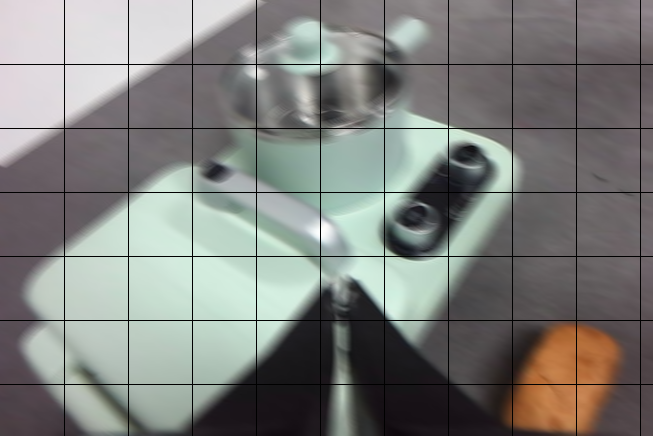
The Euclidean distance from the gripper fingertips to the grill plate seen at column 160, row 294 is 25.7 centimetres.
